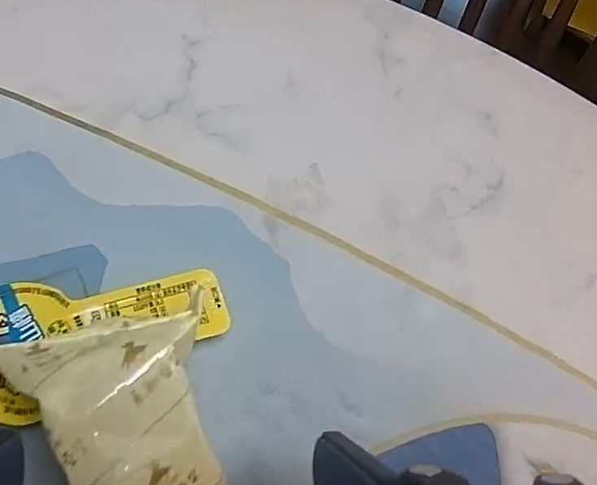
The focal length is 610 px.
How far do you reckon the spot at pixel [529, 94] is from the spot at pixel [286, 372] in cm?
23.1
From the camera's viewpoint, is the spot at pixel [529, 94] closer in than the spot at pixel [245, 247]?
No
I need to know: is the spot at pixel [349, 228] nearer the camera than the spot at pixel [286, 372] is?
No
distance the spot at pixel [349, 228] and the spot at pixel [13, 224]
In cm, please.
13.9
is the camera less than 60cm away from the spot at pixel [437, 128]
Yes
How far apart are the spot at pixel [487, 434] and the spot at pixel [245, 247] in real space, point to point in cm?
12.0
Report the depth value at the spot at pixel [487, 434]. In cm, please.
21.8
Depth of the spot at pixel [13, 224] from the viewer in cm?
22.6
